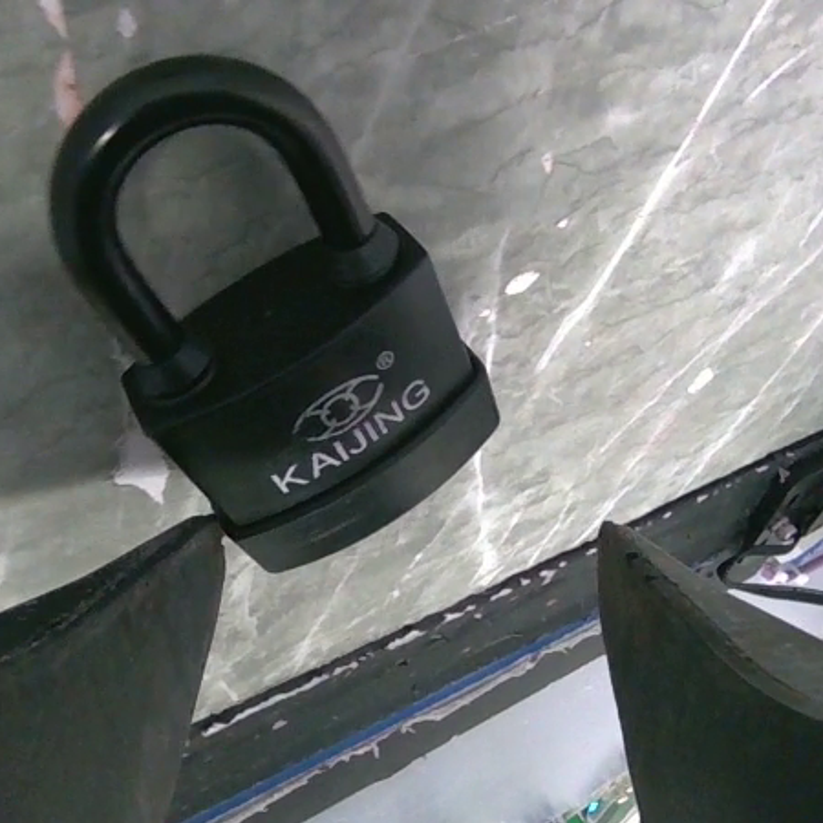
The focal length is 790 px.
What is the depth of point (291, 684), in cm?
25.0
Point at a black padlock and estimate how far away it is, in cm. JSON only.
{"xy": [309, 392], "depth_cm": 12.2}
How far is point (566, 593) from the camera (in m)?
0.323
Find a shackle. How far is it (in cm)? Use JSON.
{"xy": [198, 90], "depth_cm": 9.8}
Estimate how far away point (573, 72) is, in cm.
14.2
